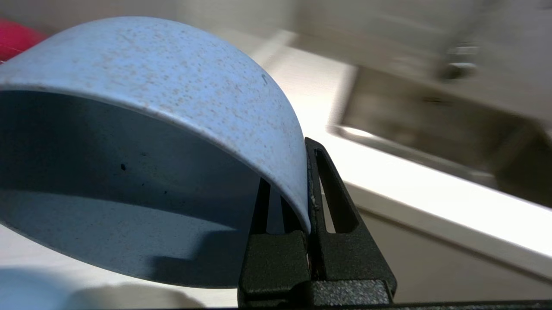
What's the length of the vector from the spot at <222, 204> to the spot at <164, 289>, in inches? 5 in
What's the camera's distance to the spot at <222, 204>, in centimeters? 19 cm
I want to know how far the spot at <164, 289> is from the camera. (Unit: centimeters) 27 cm
